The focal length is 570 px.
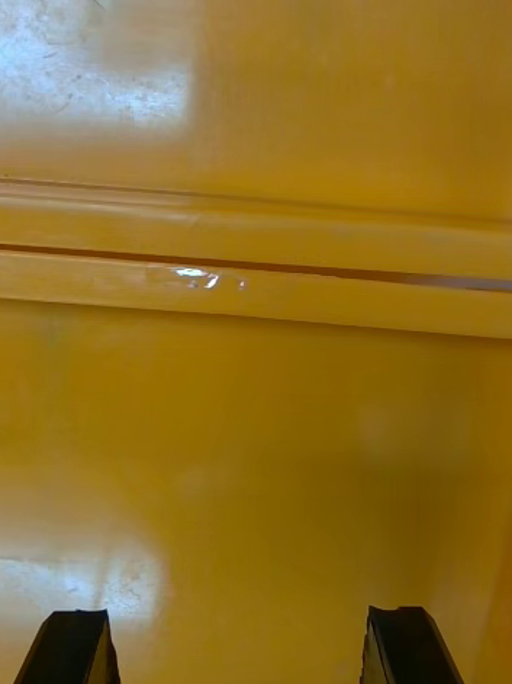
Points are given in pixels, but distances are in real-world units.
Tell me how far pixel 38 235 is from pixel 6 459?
127mm

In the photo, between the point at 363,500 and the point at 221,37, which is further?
the point at 363,500

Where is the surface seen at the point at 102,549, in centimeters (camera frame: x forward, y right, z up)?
(26.8, -7.4, -9.9)

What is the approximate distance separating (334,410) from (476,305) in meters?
0.092

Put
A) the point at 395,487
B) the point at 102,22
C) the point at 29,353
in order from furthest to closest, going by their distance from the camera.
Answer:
the point at 395,487 > the point at 29,353 > the point at 102,22

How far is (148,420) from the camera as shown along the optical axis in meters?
0.254

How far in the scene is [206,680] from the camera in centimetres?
28.9

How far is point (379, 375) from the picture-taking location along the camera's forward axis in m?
0.257

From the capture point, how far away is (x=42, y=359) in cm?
24.5

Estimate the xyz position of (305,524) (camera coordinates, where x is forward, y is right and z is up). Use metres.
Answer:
(0.272, 0.024, -0.088)

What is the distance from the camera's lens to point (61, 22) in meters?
0.217

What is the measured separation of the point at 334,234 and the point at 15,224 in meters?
0.097

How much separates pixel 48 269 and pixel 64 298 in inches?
0.40

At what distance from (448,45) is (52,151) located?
0.532 ft

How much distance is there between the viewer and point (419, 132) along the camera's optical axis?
0.770ft

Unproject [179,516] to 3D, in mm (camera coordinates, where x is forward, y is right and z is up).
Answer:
(266, -36, -82)

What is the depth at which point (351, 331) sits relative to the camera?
251mm

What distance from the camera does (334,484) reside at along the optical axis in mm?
268

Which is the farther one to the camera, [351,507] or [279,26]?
[351,507]

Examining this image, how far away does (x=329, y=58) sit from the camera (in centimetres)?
22.6

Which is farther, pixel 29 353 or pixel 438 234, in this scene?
pixel 29 353

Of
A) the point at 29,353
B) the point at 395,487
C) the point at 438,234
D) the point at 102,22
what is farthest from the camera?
the point at 395,487

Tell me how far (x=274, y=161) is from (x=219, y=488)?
0.481ft
